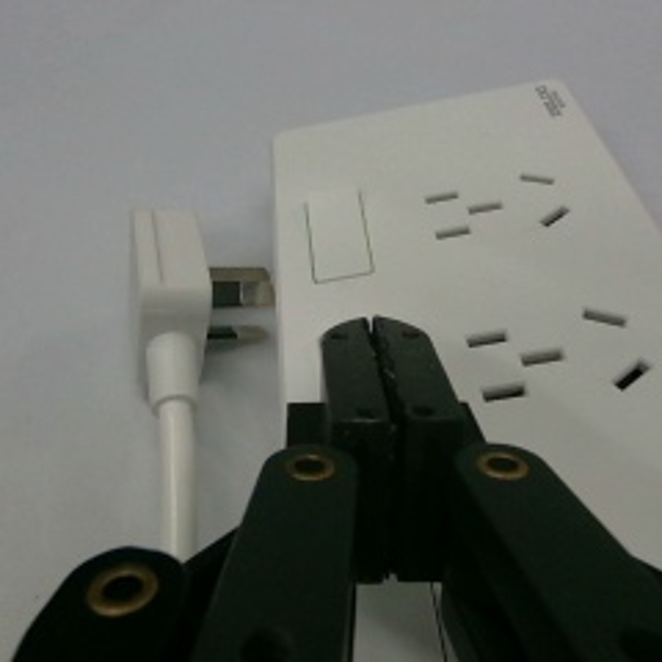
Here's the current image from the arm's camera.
Planning a pinch grasp on the rectangular switch at (335, 233): how wide is it? -> Something like 1.3 centimeters.
The white plug at (166, 293) and the power strip at (508, 263): distance? -> That's roughly 7.5 centimeters.
how far away is the power strip at (508, 263) from the camera in this shot -> Roughly 13.0 centimeters from the viewpoint.
